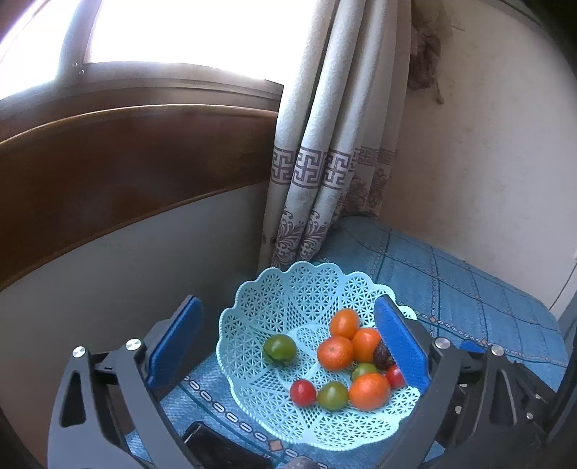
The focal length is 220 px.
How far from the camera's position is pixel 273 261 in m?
0.342

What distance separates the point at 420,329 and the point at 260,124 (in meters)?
0.305

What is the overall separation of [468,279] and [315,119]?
487mm

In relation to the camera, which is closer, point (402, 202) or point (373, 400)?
point (373, 400)

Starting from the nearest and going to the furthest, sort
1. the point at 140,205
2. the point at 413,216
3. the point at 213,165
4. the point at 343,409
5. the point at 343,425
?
the point at 343,425 < the point at 343,409 < the point at 140,205 < the point at 213,165 < the point at 413,216

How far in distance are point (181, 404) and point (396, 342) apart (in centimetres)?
19.2

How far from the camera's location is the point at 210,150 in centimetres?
23.8

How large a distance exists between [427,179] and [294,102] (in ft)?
3.302

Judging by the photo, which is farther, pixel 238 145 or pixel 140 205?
pixel 238 145

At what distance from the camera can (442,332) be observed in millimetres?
260

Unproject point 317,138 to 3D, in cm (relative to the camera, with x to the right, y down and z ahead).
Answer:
(3.7, -11.6, 24.5)

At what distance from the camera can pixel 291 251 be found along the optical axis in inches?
12.78

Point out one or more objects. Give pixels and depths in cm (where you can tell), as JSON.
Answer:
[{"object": "patterned curtain", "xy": [317, 162], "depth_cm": 26.0}, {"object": "brown wooden window ledge", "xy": [126, 162]}, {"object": "light blue lattice basket", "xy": [289, 274], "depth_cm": 26.7}]

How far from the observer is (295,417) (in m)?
0.147

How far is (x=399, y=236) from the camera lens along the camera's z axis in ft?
1.675

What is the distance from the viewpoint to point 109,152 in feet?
0.453

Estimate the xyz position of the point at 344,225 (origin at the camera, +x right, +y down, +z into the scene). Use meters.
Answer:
(0.124, -0.025, 0.470)

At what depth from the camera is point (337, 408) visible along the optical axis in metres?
0.157
